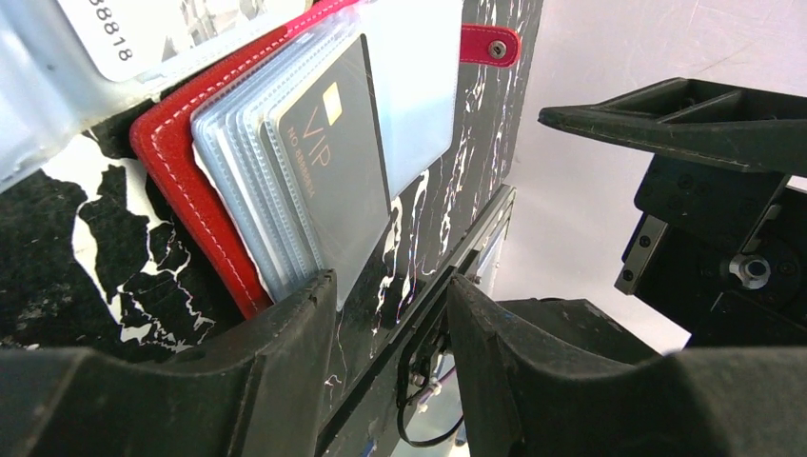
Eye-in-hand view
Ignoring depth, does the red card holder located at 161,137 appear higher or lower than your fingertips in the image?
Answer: Higher.
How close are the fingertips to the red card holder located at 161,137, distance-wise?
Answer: 8.7 centimeters.
